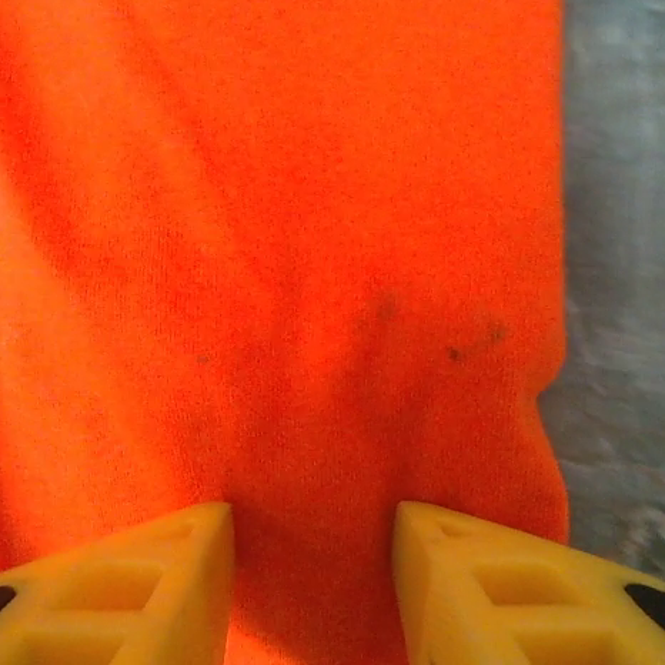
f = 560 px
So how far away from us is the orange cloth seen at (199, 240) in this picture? 9.0 centimeters
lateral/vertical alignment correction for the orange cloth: left 1.9 centimeters and up 4.4 centimeters
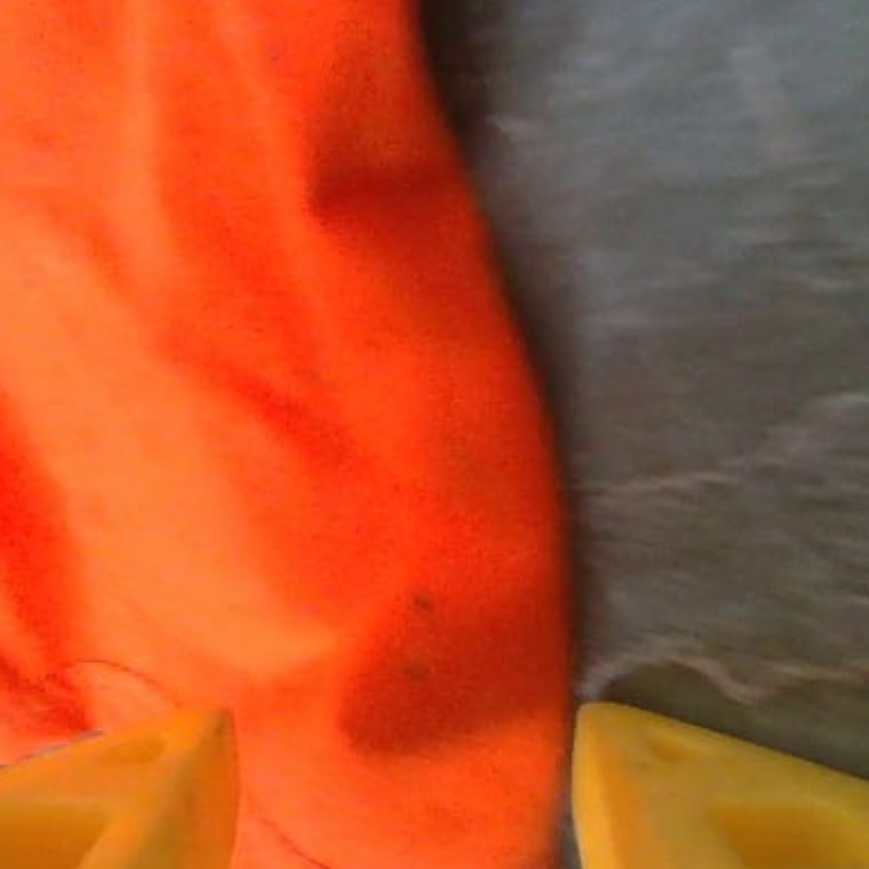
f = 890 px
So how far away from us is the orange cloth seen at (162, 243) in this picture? 9.3 centimeters
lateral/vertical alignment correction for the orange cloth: left 2.5 centimeters and up 4.8 centimeters
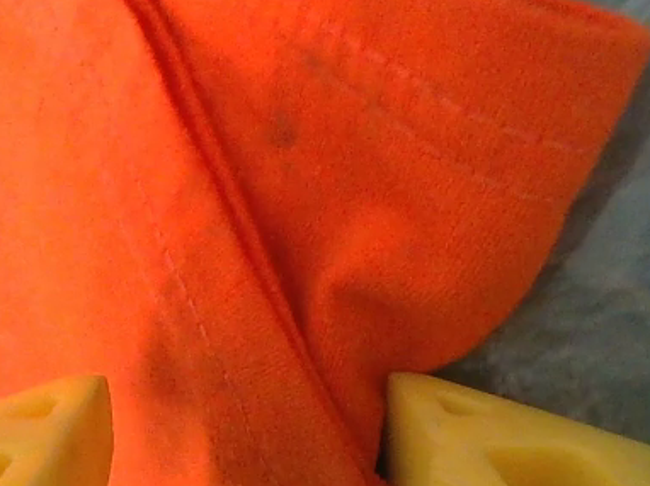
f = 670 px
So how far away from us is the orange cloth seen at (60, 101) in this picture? 12.0 centimeters
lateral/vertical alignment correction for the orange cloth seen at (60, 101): left 3.3 centimeters and up 2.9 centimeters
